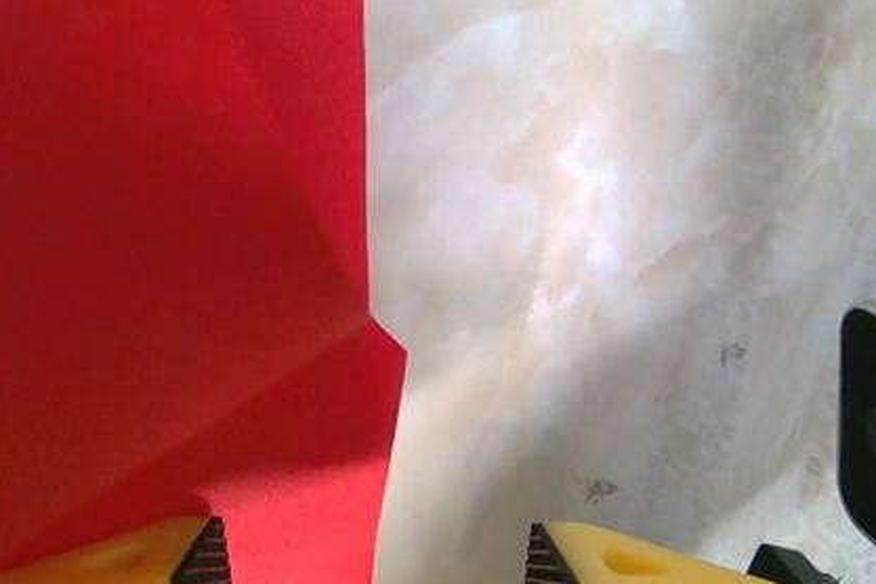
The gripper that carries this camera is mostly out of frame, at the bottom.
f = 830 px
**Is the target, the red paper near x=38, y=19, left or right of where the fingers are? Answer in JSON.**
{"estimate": "left"}

